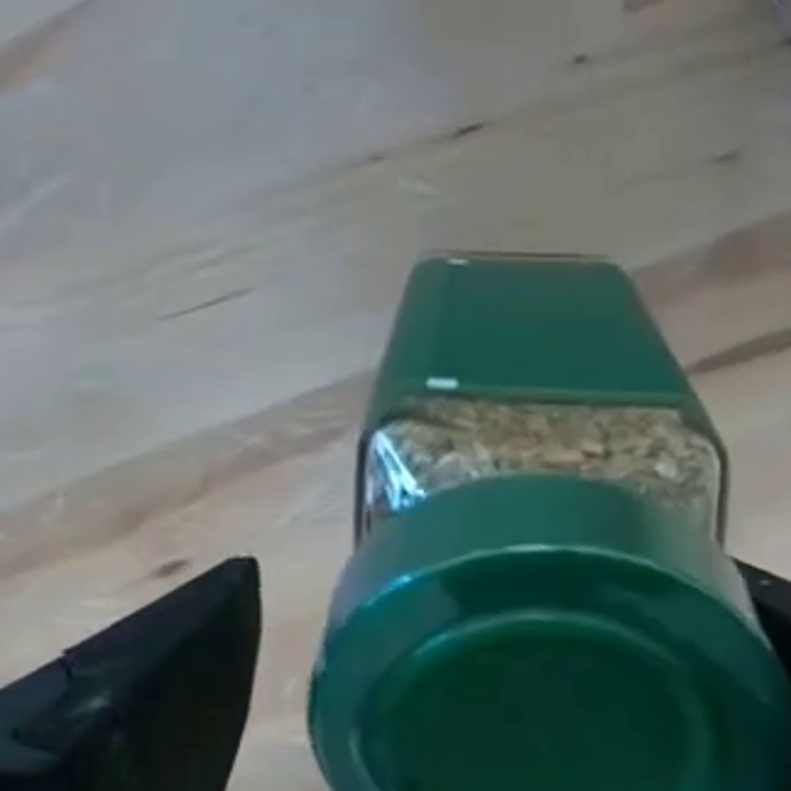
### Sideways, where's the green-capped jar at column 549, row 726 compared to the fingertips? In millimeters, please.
5 millimeters right

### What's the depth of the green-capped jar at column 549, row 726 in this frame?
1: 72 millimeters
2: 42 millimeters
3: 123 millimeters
1

